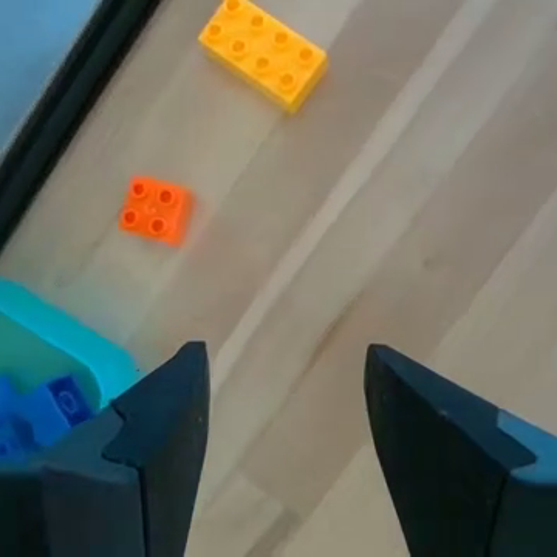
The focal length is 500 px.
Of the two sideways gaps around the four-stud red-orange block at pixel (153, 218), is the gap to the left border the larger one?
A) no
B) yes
A
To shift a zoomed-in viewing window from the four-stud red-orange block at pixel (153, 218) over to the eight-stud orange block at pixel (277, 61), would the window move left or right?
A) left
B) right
B
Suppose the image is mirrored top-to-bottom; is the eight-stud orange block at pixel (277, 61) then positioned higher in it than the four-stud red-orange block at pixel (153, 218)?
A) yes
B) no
B
